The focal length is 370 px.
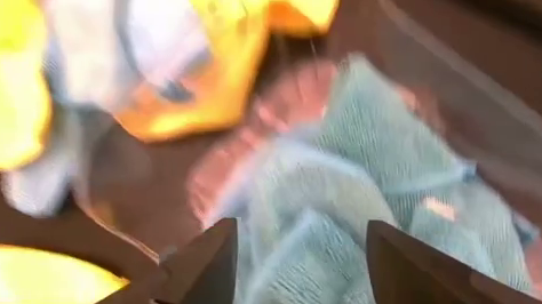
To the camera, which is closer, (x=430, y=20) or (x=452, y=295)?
(x=452, y=295)

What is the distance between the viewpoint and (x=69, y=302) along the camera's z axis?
0.806 ft

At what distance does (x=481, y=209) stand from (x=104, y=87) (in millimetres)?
233

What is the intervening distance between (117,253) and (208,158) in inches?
3.83

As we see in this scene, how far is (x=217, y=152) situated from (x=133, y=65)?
84 mm

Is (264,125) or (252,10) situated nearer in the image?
(252,10)

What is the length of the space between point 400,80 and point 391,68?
0.012 m

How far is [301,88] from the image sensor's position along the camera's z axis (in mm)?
274

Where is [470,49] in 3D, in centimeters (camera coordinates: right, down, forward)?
(14.0, -7.2, 26.2)

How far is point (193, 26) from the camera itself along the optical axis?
0.718ft

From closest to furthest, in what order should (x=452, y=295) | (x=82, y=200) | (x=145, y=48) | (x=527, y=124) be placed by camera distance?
1. (x=452, y=295)
2. (x=145, y=48)
3. (x=527, y=124)
4. (x=82, y=200)

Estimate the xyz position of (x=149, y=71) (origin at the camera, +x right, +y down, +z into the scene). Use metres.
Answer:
(-0.071, -0.047, 0.216)

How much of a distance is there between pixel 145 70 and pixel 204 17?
0.048 meters

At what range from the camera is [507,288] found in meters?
0.066

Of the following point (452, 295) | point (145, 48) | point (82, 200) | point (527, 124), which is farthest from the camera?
point (82, 200)

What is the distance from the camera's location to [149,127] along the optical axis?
267mm

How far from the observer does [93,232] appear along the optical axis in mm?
274

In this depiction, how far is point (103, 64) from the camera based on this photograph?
0.753ft

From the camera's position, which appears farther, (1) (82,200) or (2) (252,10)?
(1) (82,200)

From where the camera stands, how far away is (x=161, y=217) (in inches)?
10.62

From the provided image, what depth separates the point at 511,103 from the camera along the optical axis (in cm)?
25.0

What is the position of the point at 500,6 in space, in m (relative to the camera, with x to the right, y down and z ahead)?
(0.161, -0.102, 0.262)

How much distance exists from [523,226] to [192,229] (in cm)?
22.1
